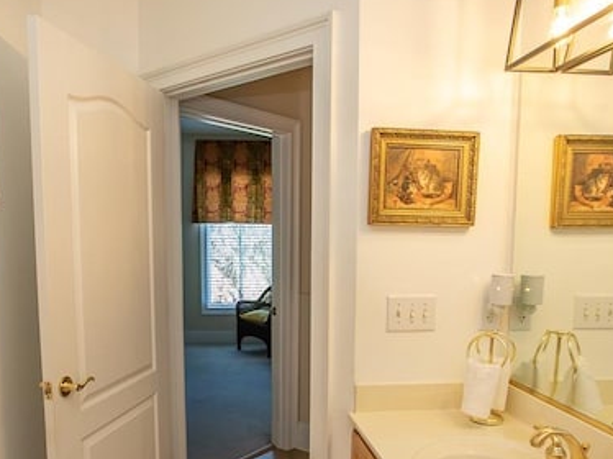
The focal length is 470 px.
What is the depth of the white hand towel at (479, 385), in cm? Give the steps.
Edges: (484, 361), (474, 419)
True span: about 17.8 cm
Span in the image = sqrt((484 - 474)^2 + (419 - 361)^2) = 59 px
Depth = focal length * true span / span in the image = 470 * 17.8 / 59 = 141.8 cm
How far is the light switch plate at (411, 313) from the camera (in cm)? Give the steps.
Edges: (386, 313), (435, 313)
True span: about 16.4 cm
Span in the image = 435 - 386 = 49 px
Depth = focal length * true span / span in the image = 470 * 16.4 / 49 = 157.3 cm
